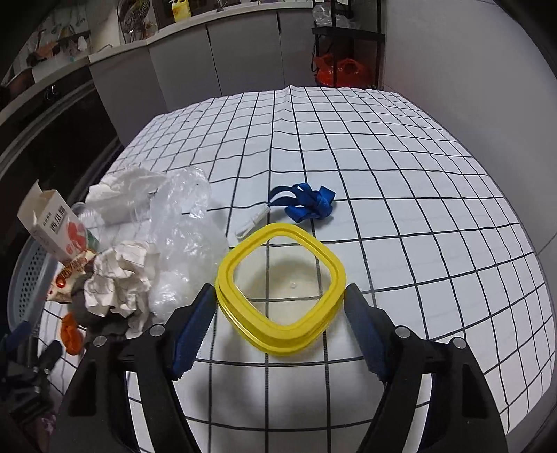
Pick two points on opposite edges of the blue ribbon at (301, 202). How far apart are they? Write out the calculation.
True span: about 3.1 cm
Endpoints: (299, 183), (304, 220)
Span in pixels = sqrt((304 - 299)^2 + (220 - 183)^2) = 37 px
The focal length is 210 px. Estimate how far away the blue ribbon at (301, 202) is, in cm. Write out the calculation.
Depth = focal length * true span / span in pixels = 210 * 3.1 / 37 = 17.6 cm
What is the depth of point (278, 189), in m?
0.18
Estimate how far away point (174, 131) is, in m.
0.36
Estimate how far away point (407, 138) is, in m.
0.27
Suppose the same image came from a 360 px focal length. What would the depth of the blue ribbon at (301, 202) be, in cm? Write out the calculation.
Depth = focal length * true span / span in pixels = 360 * 3.1 / 37 = 30.2 cm
